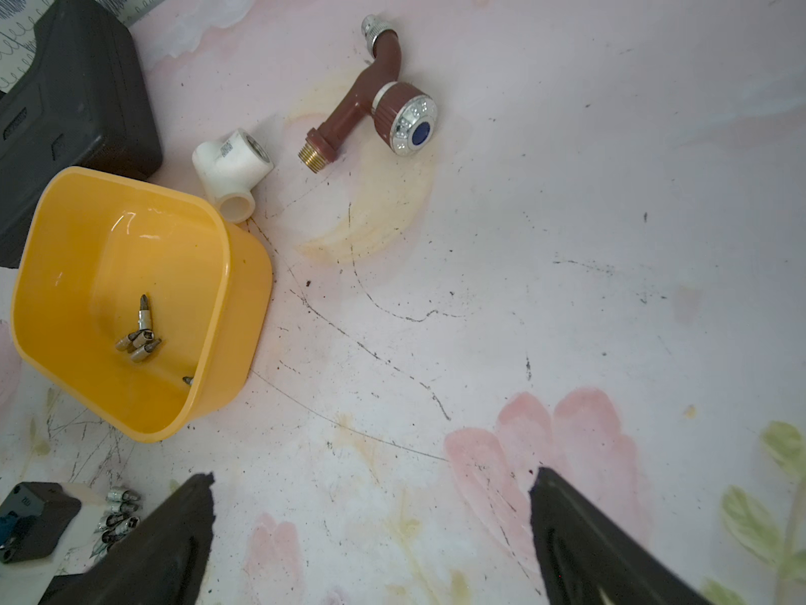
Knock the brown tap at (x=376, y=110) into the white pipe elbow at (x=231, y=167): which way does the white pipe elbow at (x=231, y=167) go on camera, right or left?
left
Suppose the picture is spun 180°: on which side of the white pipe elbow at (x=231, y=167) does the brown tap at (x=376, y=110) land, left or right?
left
